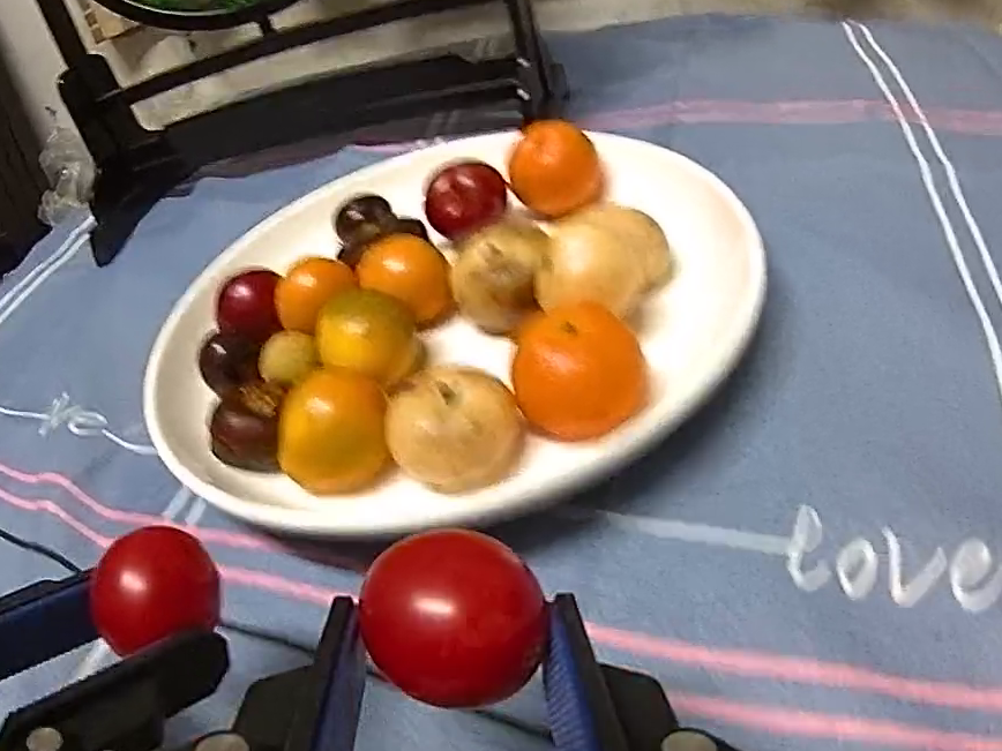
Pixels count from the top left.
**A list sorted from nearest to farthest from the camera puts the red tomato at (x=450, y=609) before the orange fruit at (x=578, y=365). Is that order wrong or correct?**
Correct

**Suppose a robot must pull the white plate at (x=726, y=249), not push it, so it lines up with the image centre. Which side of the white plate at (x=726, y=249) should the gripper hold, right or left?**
Left

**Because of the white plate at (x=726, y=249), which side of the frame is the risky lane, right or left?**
Right

